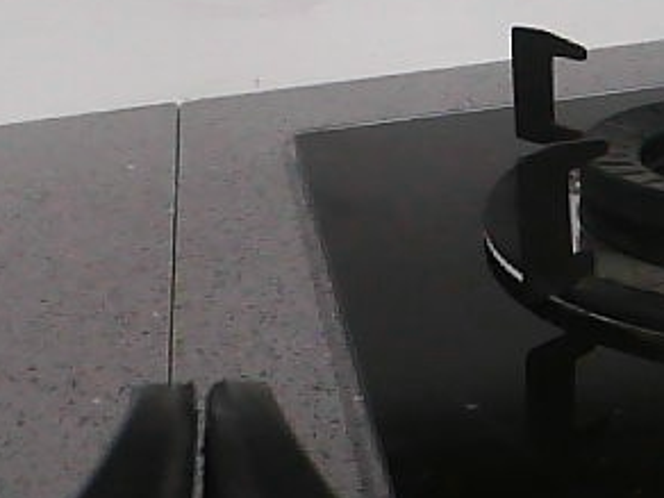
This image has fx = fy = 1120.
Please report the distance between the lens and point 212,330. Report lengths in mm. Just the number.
385
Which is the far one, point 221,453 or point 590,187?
point 590,187
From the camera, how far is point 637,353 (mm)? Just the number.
340
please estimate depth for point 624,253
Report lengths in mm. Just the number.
378
